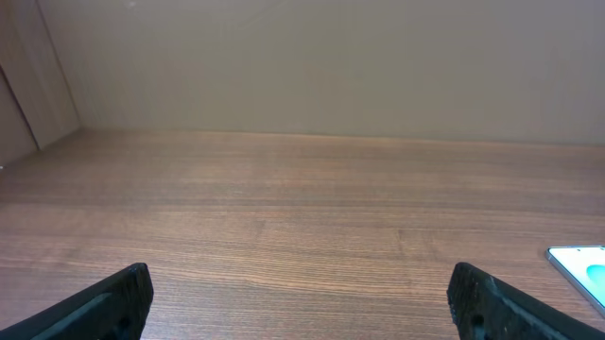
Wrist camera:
Q: Estimate how much forward motion is left before the fingertips draw even with the phone at (579,261). Use centimeters. A rough figure will do. Answer in a sentence.
A: Ignoring sideways offset, the phone at (579,261) is ahead of the fingertips along the approach axis by 18 cm.
Q: For alignment with the phone at (579,261), what lateral step should the arm take in centimeters? A rough figure will do. Answer in a sentence.
A: The horizontal offset in the image from the tool tip to the phone at (579,261) is 29 cm right.
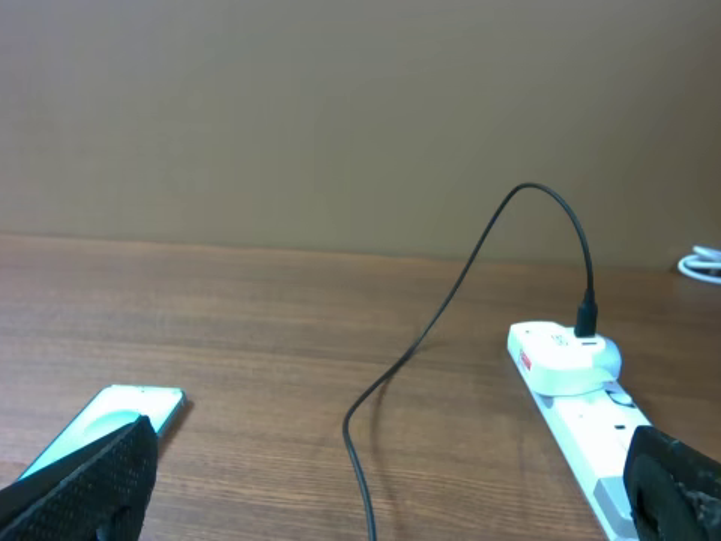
Q: Estimate how much forward motion is left before the fingertips draw even with the phone at (120,403). Use centimeters. A rough figure will do. Answer in a sentence.
A: Ignoring sideways offset, the phone at (120,403) is ahead of the fingertips along the approach axis by 22 cm.
Q: For alignment with the phone at (120,403), what lateral step should the arm take in centimeters? A rough figure will do. Answer in a sentence.
A: The horizontal offset in the image from the tool tip to the phone at (120,403) is 20 cm left.
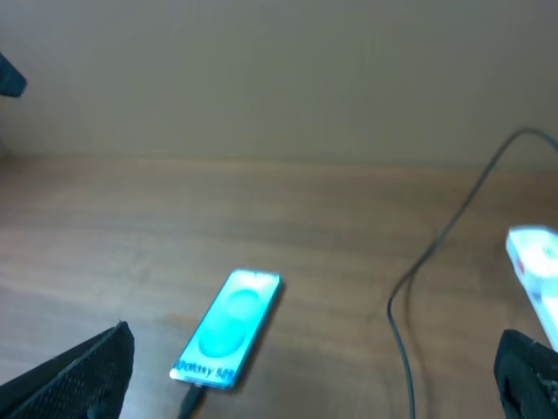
Q: Estimate how much forward motion is left before the fingertips draw even with the phone at (214,356). Use centimeters. A rough figure will do. Answer in a sentence.
A: Ignoring sideways offset, the phone at (214,356) is ahead of the fingertips along the approach axis by 21 cm.
Q: For alignment with the phone at (214,356), what lateral step should the arm take in centimeters? A rough figure will do. Answer in a sentence.
A: The horizontal offset in the image from the tool tip to the phone at (214,356) is 10 cm left.
